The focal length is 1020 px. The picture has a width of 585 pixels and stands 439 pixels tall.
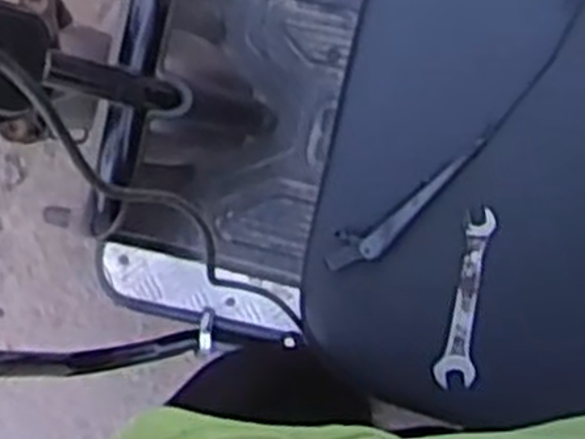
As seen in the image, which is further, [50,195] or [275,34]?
[50,195]

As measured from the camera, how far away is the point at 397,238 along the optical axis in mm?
952

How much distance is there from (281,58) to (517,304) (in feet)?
1.932

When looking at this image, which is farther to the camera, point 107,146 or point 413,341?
point 107,146

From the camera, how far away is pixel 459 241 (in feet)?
3.086

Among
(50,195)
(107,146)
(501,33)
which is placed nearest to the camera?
(501,33)

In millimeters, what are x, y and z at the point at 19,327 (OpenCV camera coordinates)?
(-449, 178, 1725)

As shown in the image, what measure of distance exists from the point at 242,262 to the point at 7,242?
19.45 inches

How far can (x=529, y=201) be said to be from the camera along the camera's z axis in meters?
0.914

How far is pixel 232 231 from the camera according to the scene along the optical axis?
55.81 inches

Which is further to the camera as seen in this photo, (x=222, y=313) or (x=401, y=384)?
(x=222, y=313)

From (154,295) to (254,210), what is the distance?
190 millimetres

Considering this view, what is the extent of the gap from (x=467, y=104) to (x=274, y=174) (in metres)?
0.519

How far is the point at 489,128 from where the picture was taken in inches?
36.52

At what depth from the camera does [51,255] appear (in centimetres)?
171.0

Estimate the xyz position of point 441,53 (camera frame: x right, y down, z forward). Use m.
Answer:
(0.136, -0.153, 0.929)

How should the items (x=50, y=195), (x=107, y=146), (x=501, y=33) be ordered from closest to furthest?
(x=501, y=33)
(x=107, y=146)
(x=50, y=195)

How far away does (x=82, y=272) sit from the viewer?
170.5cm

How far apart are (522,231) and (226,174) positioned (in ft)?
1.869

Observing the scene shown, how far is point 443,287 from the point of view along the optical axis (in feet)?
3.116

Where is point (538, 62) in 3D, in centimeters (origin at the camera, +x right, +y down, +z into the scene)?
(22.2, -14.2, 90.8)

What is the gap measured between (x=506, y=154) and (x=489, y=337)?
0.555 ft

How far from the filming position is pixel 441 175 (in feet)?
3.077
